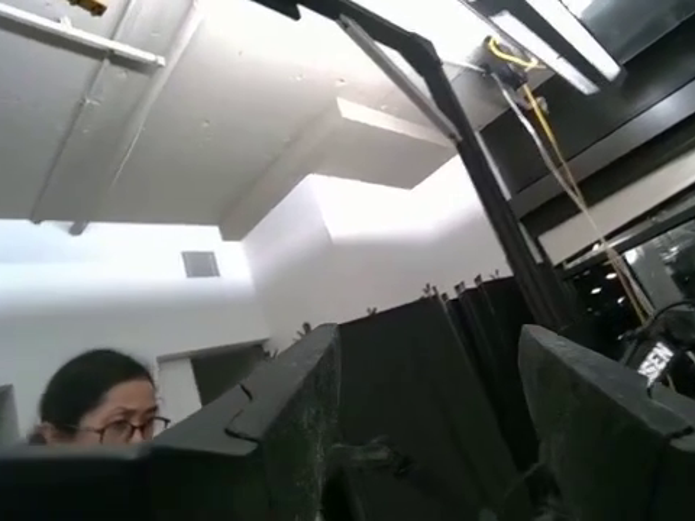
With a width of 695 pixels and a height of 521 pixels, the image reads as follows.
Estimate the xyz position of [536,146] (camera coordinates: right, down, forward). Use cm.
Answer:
(149.8, -90.2, 359.3)

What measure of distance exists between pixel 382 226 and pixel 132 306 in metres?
1.87

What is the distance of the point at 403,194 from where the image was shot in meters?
4.00

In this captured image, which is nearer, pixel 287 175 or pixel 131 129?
pixel 131 129

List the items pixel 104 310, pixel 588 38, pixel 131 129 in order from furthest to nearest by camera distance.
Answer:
pixel 104 310 → pixel 131 129 → pixel 588 38

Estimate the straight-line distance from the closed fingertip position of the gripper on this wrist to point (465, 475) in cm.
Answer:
256.3

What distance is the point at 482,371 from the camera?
261.3 centimetres

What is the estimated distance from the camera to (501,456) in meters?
2.42

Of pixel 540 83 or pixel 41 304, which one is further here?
pixel 540 83

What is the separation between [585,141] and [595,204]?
1.583ft

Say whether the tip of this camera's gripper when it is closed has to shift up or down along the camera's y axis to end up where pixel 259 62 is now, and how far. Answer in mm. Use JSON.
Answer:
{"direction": "up", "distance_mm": 1128}

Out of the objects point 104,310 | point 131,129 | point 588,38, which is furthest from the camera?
point 104,310

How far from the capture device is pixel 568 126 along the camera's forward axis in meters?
3.40

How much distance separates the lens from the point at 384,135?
3.44m

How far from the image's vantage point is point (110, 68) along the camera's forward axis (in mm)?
2409

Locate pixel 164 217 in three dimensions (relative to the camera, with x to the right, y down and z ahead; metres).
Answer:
(-1.394, -0.329, 3.751)

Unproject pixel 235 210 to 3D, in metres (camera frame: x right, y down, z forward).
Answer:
(-0.913, -0.413, 3.987)

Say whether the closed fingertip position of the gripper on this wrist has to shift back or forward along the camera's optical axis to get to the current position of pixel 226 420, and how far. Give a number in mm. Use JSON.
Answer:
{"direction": "back", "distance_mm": 42}

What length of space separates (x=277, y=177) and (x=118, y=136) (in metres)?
1.13

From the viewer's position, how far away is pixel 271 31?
2.52 m

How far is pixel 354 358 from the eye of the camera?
8.354 ft

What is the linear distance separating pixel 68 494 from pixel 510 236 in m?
0.82

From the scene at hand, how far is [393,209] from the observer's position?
384.4 cm

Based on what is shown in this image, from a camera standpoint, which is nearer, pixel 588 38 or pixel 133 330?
pixel 588 38

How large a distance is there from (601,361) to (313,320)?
11.501 feet

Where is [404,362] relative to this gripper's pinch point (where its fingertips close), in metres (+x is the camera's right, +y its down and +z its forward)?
(0.304, 0.551, 2.505)

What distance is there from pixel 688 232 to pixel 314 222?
2699mm
